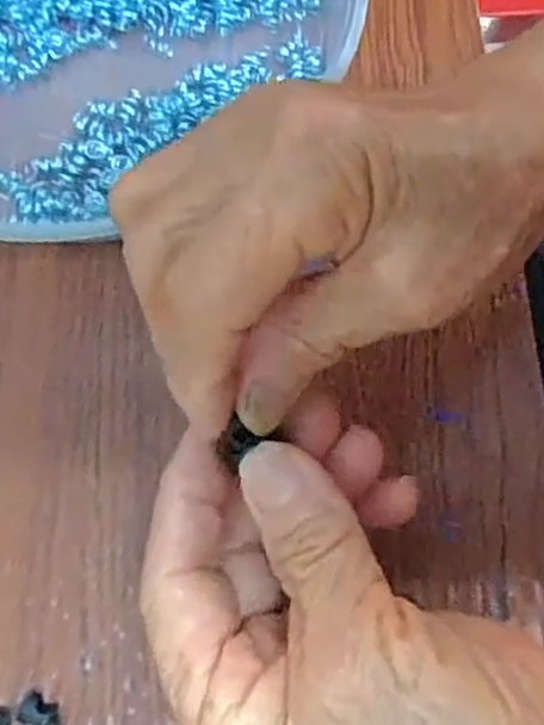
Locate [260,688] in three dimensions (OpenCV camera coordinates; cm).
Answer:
(-0.2, 6.7, 18.1)

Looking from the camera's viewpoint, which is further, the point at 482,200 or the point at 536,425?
the point at 536,425

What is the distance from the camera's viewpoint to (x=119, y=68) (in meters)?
0.34

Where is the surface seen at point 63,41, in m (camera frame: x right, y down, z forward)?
(-0.094, -0.146, 0.339)

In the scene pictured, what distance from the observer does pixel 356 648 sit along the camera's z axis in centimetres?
17.3

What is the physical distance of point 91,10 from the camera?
33.4cm

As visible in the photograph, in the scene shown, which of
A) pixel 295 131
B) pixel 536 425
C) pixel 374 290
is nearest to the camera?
pixel 295 131

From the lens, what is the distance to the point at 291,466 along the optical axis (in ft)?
0.66

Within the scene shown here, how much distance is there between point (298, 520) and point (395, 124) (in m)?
0.10

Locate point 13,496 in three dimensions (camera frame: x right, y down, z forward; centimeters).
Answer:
(-9.2, 4.5, 29.9)

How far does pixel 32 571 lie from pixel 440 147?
210 mm

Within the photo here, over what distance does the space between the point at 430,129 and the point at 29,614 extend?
0.706 feet

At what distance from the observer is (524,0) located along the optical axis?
828 mm

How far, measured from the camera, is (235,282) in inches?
6.42

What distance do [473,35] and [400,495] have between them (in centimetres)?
21.5

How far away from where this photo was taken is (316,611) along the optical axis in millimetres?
180

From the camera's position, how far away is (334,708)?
0.561ft

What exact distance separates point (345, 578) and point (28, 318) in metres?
0.18

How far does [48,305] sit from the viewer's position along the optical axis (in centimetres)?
30.4

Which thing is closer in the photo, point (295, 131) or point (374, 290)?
point (295, 131)

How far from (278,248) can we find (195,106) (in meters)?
0.18

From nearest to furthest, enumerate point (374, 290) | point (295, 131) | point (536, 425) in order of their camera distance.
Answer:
point (295, 131) → point (374, 290) → point (536, 425)
